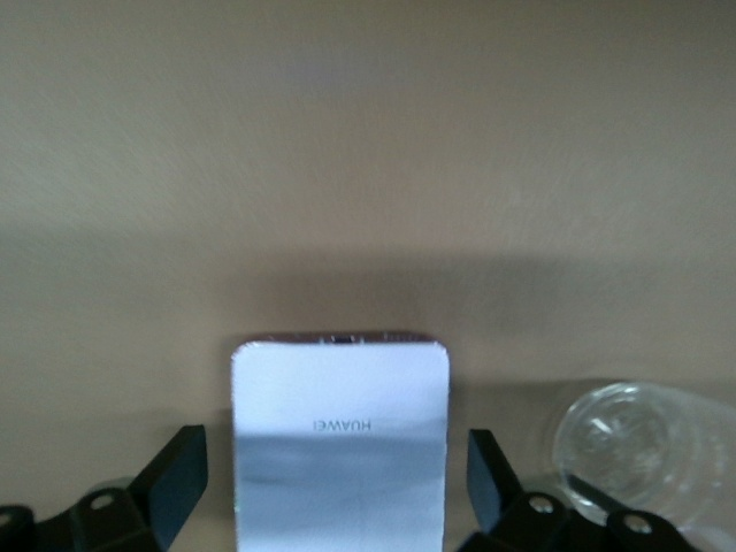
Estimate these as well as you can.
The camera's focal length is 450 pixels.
**Question:** What's the depth to the phone?
**Answer:** Roughly 154 millimetres

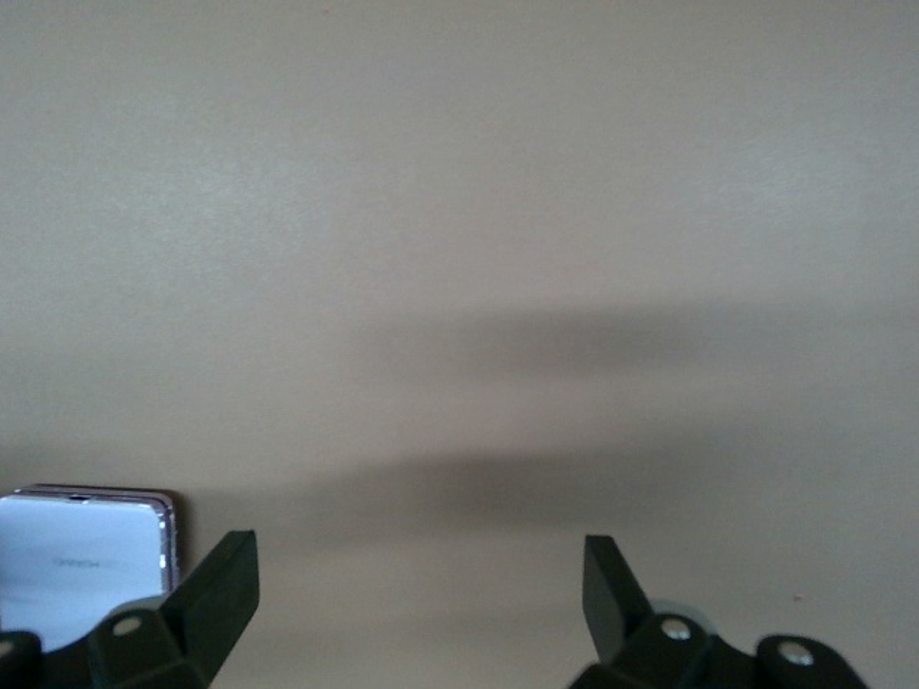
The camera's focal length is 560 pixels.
**Question:** What's the depth to the phone?
**Answer:** Roughly 246 millimetres

